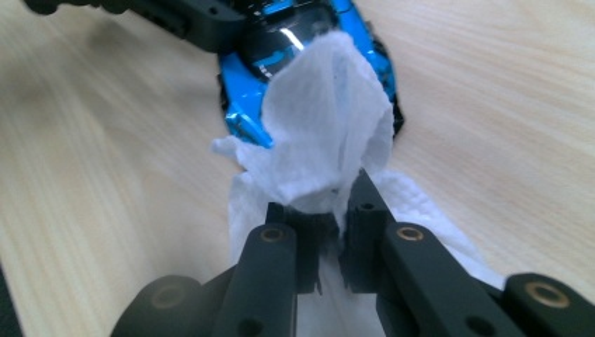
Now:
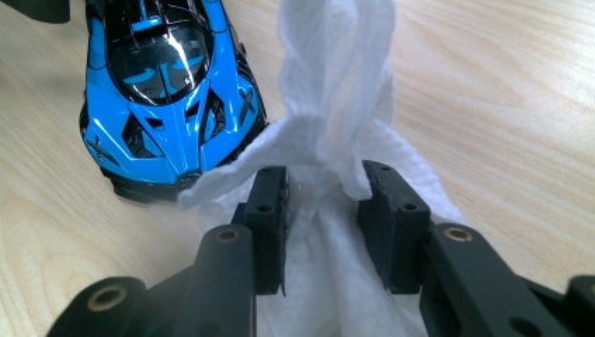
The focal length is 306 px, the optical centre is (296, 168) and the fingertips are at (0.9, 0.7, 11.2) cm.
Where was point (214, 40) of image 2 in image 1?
[338, 19]
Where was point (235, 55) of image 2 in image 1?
[364, 32]
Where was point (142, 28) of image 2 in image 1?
[272, 12]
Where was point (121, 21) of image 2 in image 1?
[249, 9]
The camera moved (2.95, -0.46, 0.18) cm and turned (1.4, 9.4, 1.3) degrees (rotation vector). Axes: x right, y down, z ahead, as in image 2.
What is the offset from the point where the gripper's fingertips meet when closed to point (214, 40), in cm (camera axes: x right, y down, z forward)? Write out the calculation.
Same point in image 1: (338, 19)
Lens distortion: small
Without the rotation = (338, 19) rotated by (-1.4, -9.4, -1.3) degrees = (284, 29)
Parallax in x = 284 − 214 = 70 px
Pixels from centre = 284 − 296 = -12 px
Depth = (focal length × move right − pixels from centre × move ahead) ÷ parallax = (306 × 2.95 − (-12) × 0.18) ÷ 70 = (902.7 − (-2.16)) ÷ 70 = 904.86 ÷ 70 = 12.9 cm
Right of the camera = (x − centre x) × depth ÷ focal length = (214 − 296) × 12.9 ÷ 306 = -3.5 cm
Down from the camera = (y − centre y) × depth ÷ focal length = (40 − 168) × 12.9 ÷ 306 = -5.4 cm
Offset = (right, down, depth) − fingertips = (-3.5, -5.4, 12.9) − (0.9, 0.7, 11.2) = (-4.4, -6.1, 1.7) cm
Between the fingers? no
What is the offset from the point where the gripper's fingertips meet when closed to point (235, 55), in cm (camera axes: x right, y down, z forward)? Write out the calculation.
Same point in image 1: (364, 32)
Lens distortion: small
Without the rotation = (364, 32) rotated by (-1.4, -9.4, -1.3) degrees = (309, 43)
Parallax in x = 309 − 235 = 74 px
Pixels from centre = 309 − 296 = 13 px
Depth = (focal length × move right − pixels from centre × move ahead) ÷ parallax = (306 × 2.95 − 13 × 0.18) ÷ 74 = (902.7 − 2.34) ÷ 74 = 900.36 ÷ 74 = 12.2 cm
Right of the camera = (x − centre x) × depth ÷ focal length = (235 − 296) × 12.2 ÷ 306 = -2.4 cm
Down from the camera = (y − centre y) × depth ÷ focal length = (55 − 168) × 12.2 ÷ 306 = -4.5 cm
Offset = (right, down, depth) − fingertips = (-2.4, -4.5, 12.2) − (0.9, 0.7, 11.2) = (-3.3, -5.2, 1.0) cm
Between the fingers? no
